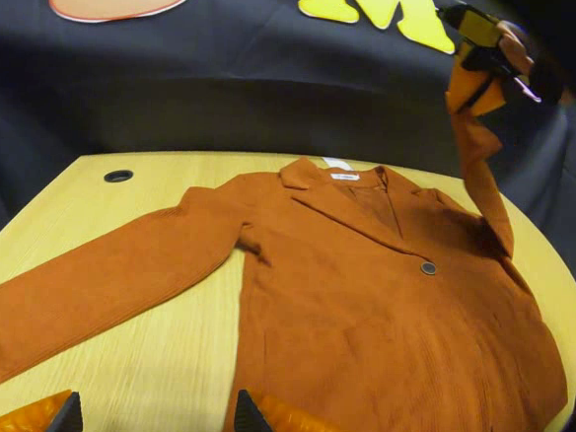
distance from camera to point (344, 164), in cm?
63
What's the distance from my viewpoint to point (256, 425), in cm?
10
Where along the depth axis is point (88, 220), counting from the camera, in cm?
37
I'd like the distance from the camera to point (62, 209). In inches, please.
15
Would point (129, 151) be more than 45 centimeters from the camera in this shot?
Yes
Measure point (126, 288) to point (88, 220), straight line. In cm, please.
17
